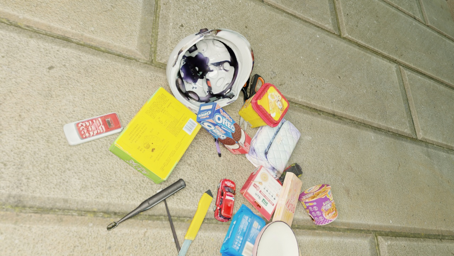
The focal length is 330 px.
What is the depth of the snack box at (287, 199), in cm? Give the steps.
Edges: (294, 174), (282, 221)
Physical size parallel to the image plane ≈ 14.8 cm
Apparent size = √((294 - 282)² + (221 - 174)²) = 49 px
Distance from the camera = focal length · physical size / apparent size = 330 · 14.8 / 49 = 99.7 cm
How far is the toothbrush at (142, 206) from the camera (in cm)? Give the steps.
Edges: (107, 229), (184, 181)
Physical size parallel to the image plane ≈ 22.3 cm
Apparent size = √((184 - 107)² + (229 - 181)²) = 91 px
Distance from the camera = focal length · physical size / apparent size = 330 · 22.3 / 91 = 80.9 cm
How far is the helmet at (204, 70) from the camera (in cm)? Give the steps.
Edges: (165, 69), (252, 69)
Physical size parallel to the image plane ≈ 25.4 cm
Apparent size = 252 - 165 = 87 px
Distance from the camera = focal length · physical size / apparent size = 330 · 25.4 / 87 = 96.3 cm
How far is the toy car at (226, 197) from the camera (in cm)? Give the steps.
Edges: (228, 179), (222, 221)
Physical size parallel to the image plane ≈ 12.1 cm
Apparent size = √((228 - 222)² + (221 - 179)²) = 42 px
Distance from the camera = focal length · physical size / apparent size = 330 · 12.1 / 42 = 95.1 cm
